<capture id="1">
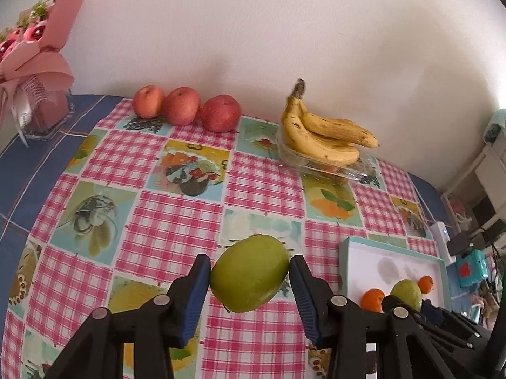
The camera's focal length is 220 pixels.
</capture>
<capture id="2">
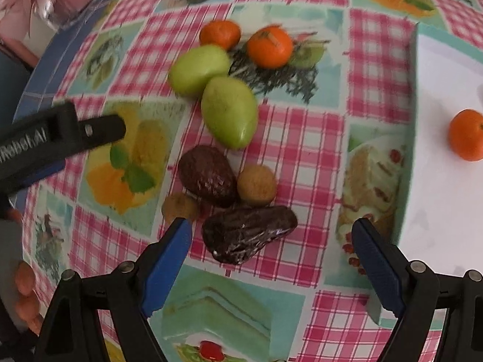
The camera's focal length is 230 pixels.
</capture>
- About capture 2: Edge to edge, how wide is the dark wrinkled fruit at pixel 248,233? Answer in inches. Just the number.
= 1
